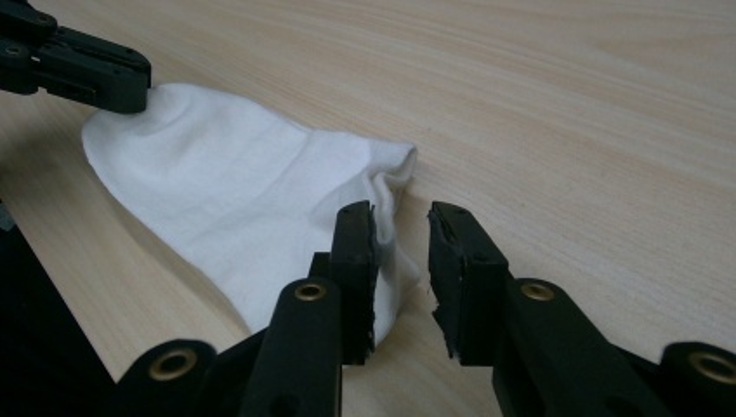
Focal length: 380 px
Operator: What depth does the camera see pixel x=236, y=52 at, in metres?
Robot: 0.24 m
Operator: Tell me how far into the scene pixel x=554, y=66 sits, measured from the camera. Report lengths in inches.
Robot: 7 in
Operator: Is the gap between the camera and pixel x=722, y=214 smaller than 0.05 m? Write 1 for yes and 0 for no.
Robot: 0
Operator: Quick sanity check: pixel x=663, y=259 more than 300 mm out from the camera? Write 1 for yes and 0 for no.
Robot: 0
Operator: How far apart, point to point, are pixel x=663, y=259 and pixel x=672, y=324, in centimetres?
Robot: 2 cm
